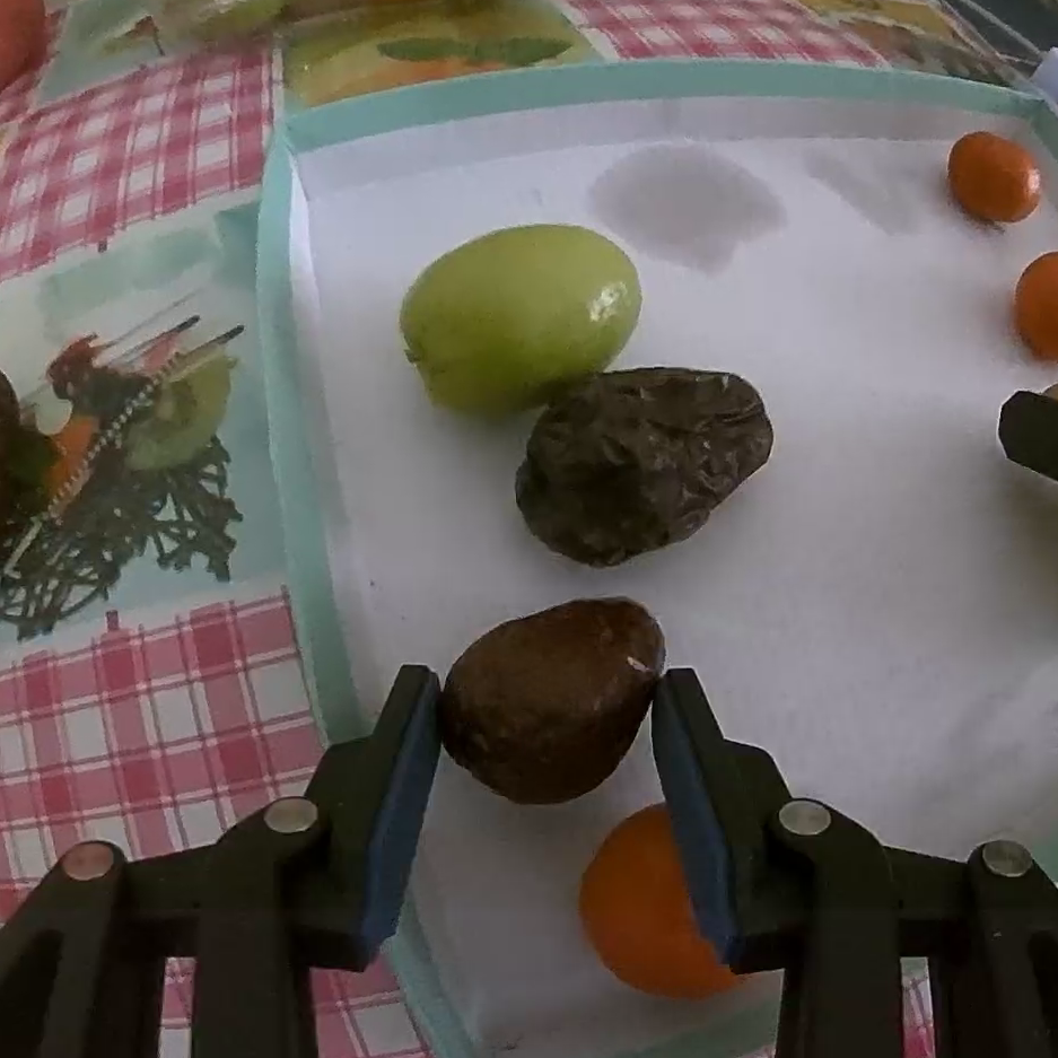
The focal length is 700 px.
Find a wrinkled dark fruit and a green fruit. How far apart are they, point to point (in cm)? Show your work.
Wrinkled dark fruit: at (646, 465), depth ≈ 12.2 cm
Green fruit: at (522, 315), depth ≈ 12.9 cm
Gap in the image plane ≈ 3.6 cm
Depth gap = 12.9 − 12.2 = 0.7 cm
Total distance = √(gap in the image plane² + depth gap²) = √(3.6² + 0.7²) = 3.7 cm
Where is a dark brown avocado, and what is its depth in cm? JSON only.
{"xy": [552, 699], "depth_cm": 10.7}
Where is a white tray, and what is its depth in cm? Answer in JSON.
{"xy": [753, 93], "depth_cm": 18.1}
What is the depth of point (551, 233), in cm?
13.5
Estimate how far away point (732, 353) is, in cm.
16.7
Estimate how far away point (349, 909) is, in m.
0.064
